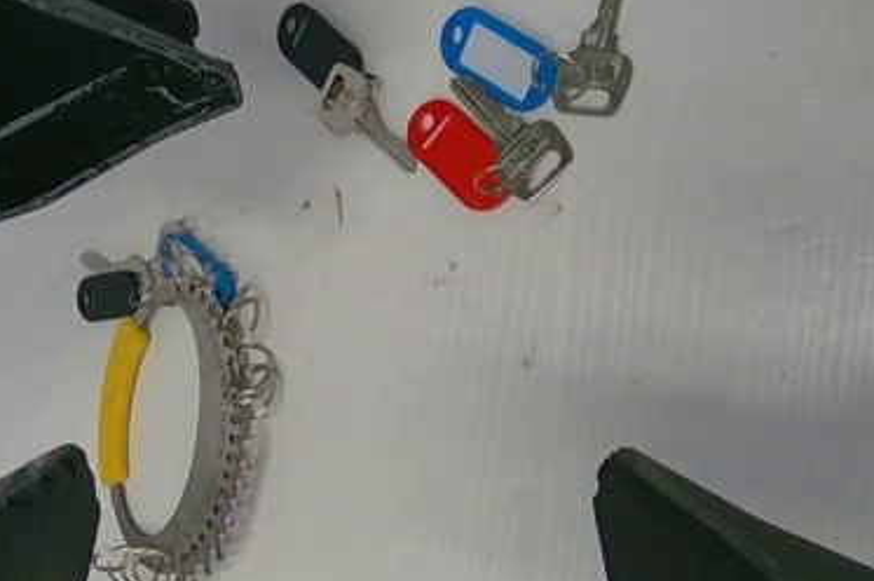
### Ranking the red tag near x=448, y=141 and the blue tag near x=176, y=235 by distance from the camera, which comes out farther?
the blue tag

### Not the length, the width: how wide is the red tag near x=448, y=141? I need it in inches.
around 0.9 inches

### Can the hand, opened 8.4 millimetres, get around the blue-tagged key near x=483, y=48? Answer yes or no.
no

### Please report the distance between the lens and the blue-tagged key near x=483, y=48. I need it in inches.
around 12.0 inches

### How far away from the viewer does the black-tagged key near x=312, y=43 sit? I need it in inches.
around 13.8 inches

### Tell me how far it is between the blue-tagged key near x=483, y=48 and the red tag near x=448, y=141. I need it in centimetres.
around 3.3 centimetres

